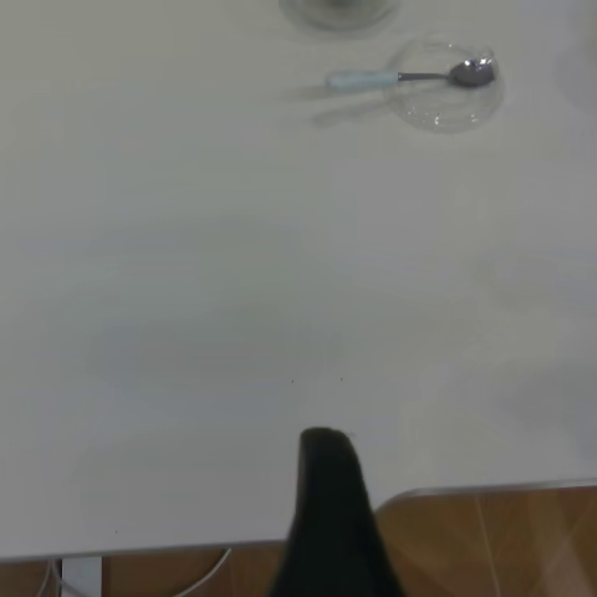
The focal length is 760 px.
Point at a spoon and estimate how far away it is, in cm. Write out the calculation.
Pixel: (474, 74)
Opposite edges: (326, 86), (494, 71)
Size in pixels = √((494 - 326)² + (86 - 71)²) = 169 px
True size ≈ 12.8 cm
Distance from the camera = focal length · true size / size in pixels = 760 · 12.8 / 169 = 57.6 cm
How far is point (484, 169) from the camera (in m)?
0.55
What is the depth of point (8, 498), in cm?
46.3
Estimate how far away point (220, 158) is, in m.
0.56
